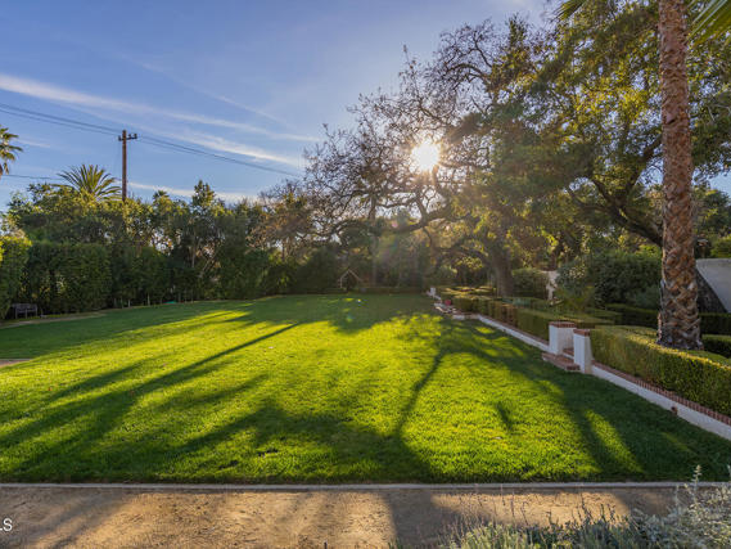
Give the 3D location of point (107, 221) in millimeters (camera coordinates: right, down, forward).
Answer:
(-18086, -3700, 23481)

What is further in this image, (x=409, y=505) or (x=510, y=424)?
(x=510, y=424)

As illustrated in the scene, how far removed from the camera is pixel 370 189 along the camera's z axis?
43.6ft

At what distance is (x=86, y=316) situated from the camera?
53.1 ft

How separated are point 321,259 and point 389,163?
19.6m

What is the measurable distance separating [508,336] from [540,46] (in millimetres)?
9359

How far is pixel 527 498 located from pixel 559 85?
35.6 ft

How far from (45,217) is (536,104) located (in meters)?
34.1

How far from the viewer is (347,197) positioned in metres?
13.7

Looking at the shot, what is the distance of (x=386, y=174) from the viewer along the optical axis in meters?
13.0

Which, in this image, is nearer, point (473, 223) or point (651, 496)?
point (651, 496)

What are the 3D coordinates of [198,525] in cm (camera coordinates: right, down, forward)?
(-125, 188, 251)

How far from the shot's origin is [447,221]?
1790 centimetres

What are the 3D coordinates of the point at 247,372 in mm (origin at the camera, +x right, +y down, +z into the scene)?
(-2257, 1870, 6385)

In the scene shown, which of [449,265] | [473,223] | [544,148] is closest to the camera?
[544,148]

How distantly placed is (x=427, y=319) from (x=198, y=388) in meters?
9.90

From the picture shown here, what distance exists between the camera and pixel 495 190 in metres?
10.2

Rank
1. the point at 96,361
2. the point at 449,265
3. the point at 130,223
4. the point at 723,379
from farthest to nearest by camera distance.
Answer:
the point at 449,265 → the point at 130,223 → the point at 96,361 → the point at 723,379

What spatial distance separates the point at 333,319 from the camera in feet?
45.9

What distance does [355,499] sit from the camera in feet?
9.03

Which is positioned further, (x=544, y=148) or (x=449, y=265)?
(x=449, y=265)

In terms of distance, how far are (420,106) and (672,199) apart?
9057mm

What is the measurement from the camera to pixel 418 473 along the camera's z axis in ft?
10.1
